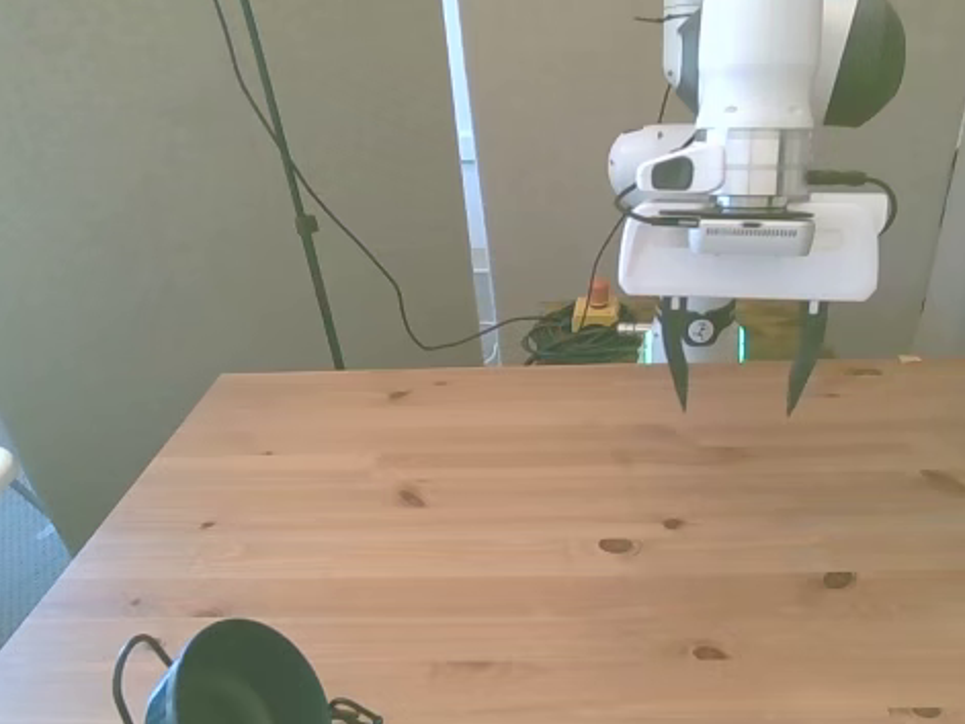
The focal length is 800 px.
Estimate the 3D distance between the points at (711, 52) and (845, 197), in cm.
14.6
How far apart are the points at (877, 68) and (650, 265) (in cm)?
23.0
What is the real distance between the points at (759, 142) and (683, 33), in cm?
12.5
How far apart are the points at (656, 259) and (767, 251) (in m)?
0.085
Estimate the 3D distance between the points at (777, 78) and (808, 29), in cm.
3.7
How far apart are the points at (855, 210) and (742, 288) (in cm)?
9.9
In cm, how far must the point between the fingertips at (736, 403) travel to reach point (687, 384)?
4.7
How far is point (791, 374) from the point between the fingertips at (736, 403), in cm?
5.3
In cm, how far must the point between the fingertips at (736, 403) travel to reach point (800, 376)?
5.8
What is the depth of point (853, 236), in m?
0.600
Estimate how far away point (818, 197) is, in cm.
60.5
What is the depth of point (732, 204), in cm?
59.7
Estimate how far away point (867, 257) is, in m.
0.603
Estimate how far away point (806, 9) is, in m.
0.540
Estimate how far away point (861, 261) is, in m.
0.605
